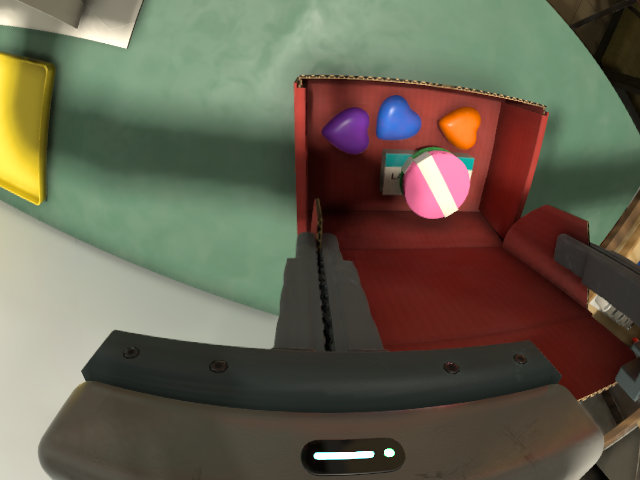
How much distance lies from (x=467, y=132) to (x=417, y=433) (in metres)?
0.330

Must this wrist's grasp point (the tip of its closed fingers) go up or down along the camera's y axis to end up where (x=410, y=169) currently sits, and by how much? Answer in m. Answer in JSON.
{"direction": "up", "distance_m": 0.080}

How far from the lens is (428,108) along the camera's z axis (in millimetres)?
310

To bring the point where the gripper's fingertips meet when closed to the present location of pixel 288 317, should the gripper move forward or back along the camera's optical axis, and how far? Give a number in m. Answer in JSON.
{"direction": "back", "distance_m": 0.099}

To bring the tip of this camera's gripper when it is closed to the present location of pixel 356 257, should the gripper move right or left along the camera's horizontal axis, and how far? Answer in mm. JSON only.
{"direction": "right", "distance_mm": 38}

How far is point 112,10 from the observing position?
22.2 cm

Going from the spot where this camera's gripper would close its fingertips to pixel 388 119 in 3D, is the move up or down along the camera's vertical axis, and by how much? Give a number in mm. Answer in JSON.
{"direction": "up", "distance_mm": 130}

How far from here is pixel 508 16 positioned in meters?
0.245

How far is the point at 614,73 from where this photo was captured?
0.599 meters

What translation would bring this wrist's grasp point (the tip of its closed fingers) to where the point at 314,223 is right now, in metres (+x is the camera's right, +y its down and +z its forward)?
(-0.001, -0.018, 0.007)

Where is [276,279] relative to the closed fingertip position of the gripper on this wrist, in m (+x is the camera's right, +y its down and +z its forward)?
(-0.059, 0.050, 0.232)

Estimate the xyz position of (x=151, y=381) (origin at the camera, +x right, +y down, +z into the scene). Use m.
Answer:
(-0.038, 0.032, 0.059)

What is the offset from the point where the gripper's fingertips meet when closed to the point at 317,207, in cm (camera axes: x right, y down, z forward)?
(0.1, -2.8, -0.6)

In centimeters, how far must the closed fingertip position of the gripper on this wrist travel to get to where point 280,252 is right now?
21.2

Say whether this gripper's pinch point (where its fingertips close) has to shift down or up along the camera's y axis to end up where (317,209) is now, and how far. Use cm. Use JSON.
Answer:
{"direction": "up", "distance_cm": 2.6}

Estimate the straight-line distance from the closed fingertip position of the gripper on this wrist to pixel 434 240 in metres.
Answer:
0.180

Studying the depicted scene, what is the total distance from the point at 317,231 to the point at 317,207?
3.0 cm

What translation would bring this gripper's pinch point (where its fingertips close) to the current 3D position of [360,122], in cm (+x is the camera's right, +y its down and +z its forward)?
(4.4, -12.6, 9.1)

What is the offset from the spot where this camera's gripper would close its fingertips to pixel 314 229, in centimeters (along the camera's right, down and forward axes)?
(-0.1, -1.3, 0.2)
